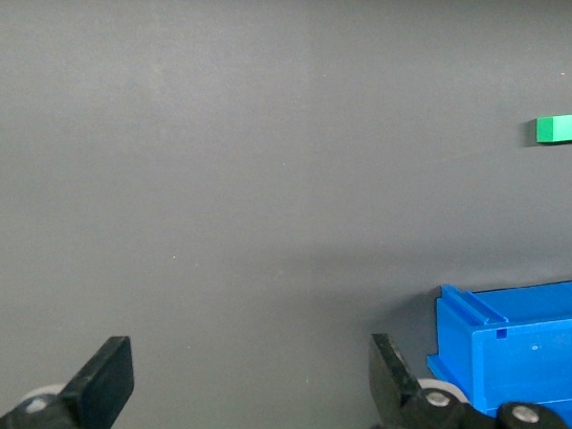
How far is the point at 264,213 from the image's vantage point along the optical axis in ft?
1.950

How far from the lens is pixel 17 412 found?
10.0 cm

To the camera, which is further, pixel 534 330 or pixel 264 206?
pixel 264 206

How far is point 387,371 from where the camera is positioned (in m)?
0.125

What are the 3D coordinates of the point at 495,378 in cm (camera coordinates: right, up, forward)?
(33.4, -26.2, 65.5)

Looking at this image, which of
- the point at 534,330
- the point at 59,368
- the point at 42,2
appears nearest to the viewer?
the point at 534,330

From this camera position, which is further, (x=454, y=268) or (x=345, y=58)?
(x=454, y=268)

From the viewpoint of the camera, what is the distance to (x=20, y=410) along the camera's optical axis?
104 millimetres

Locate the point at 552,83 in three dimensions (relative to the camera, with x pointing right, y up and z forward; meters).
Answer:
(0.383, 0.189, 0.583)

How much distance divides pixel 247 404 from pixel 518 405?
0.614 metres

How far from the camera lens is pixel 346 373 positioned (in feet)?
2.123

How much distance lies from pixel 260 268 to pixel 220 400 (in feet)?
0.745

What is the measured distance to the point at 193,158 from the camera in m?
0.574

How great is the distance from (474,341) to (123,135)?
52.8 cm

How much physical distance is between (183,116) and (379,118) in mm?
277

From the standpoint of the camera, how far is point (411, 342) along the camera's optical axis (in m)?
0.644

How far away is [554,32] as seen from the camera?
570 millimetres

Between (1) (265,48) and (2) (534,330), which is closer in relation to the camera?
(2) (534,330)

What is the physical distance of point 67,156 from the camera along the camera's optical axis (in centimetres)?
56.3

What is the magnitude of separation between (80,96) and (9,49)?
0.356 ft

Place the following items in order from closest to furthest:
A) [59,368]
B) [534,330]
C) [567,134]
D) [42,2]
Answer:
[534,330] → [42,2] → [567,134] → [59,368]

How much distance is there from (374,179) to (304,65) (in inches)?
7.49

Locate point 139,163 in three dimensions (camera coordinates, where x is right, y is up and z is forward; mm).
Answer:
(-208, 72, 571)
